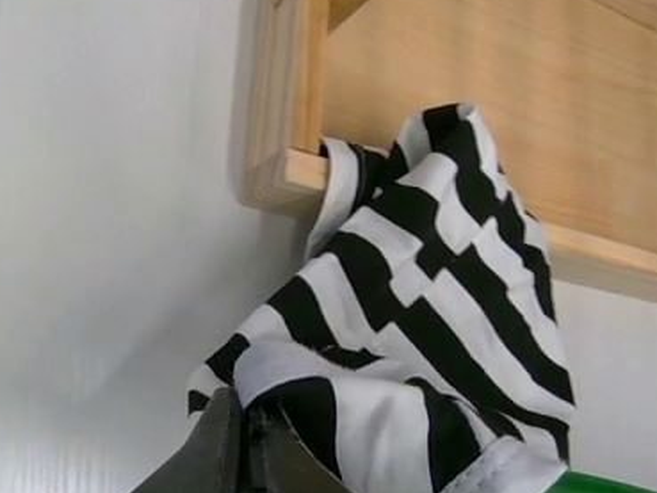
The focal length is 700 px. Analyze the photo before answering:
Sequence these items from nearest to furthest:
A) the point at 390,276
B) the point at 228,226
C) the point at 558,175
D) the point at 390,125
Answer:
the point at 390,276, the point at 228,226, the point at 390,125, the point at 558,175

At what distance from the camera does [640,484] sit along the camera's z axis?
1.651ft

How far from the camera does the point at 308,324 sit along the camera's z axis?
0.30 m

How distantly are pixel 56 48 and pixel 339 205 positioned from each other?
156mm

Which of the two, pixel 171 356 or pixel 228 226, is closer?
pixel 171 356

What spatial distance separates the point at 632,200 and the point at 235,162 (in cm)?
32.6

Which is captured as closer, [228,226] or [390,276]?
[390,276]

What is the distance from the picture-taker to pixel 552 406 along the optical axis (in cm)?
38.9

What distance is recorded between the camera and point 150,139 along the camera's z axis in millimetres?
351

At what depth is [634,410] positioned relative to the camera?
51.4 centimetres

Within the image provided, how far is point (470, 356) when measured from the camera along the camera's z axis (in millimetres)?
362

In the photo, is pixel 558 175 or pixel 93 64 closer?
pixel 93 64

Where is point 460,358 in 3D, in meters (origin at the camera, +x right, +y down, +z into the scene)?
(0.067, 0.058, 0.358)

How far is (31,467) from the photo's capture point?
28.7 cm

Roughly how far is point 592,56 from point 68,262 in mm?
420

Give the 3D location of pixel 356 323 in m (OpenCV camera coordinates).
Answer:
(0.013, 0.036, 0.324)

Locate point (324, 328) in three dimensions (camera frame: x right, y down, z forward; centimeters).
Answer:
(-0.2, 3.7, 31.0)

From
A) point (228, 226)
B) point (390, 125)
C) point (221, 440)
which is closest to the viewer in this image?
point (221, 440)

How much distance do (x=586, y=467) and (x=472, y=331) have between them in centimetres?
18.6

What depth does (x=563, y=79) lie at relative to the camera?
20.81 inches

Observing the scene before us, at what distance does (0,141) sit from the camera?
1.019 ft

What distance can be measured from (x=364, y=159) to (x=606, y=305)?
10.31 inches

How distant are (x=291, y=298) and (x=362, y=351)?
5.0 cm
